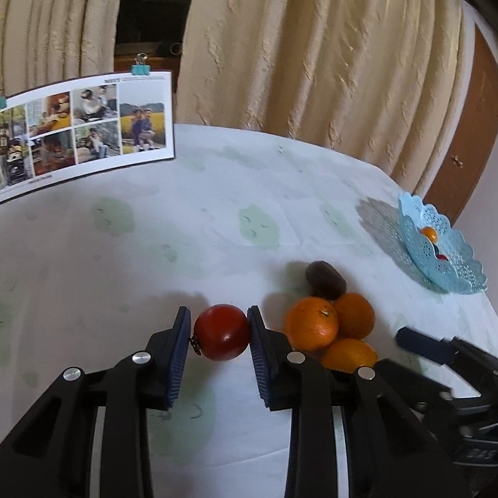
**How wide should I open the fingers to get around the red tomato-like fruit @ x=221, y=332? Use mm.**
approx. 27 millimeters

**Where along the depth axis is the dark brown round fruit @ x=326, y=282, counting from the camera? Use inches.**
approx. 6.7 inches

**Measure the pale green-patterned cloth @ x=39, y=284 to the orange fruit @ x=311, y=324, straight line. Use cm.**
approx. 20.9 centimeters

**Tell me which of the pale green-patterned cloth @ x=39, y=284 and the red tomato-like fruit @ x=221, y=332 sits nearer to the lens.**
the red tomato-like fruit

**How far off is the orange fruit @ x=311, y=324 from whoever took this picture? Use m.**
approx. 0.137 meters

